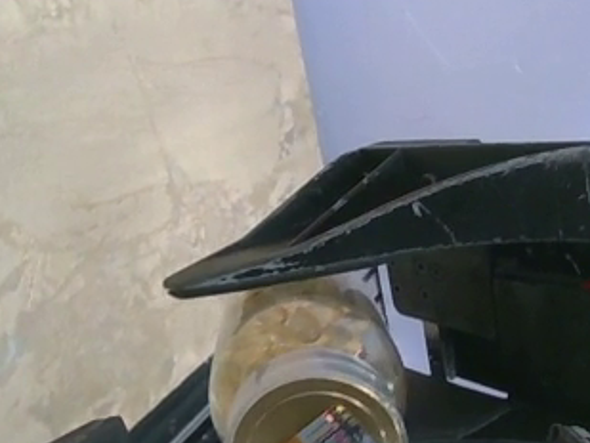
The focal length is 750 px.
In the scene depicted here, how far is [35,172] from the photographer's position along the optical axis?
0.382 meters

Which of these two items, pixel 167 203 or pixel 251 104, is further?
pixel 251 104

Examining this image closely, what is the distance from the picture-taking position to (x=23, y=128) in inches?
14.85

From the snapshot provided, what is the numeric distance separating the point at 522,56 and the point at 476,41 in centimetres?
4.1

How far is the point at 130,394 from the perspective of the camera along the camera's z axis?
426 millimetres

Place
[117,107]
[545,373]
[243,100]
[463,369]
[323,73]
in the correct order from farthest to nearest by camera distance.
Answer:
[323,73] > [243,100] > [117,107] > [463,369] > [545,373]

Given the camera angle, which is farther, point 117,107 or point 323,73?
point 323,73

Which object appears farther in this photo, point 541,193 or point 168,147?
point 168,147

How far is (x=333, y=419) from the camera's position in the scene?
154mm

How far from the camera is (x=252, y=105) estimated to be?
576 mm

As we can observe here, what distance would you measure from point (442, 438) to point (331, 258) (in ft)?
0.200

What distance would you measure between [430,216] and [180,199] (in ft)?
1.028

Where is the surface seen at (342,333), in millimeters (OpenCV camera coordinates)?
(12, 27, 180)

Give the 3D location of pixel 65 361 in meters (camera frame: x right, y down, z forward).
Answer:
(-0.116, 0.072, 0.386)

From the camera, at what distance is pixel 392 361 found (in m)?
0.186

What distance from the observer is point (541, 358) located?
20.7 centimetres

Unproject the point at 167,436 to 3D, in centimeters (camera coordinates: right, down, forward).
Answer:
(-7.8, 13.1, 45.1)

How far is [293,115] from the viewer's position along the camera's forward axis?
0.635 m

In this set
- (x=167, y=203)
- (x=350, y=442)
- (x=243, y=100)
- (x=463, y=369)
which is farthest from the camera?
(x=243, y=100)

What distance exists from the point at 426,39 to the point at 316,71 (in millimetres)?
108

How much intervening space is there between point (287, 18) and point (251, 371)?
51.0cm

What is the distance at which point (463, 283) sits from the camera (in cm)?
22.8

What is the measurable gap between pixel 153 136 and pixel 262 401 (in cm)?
33.4
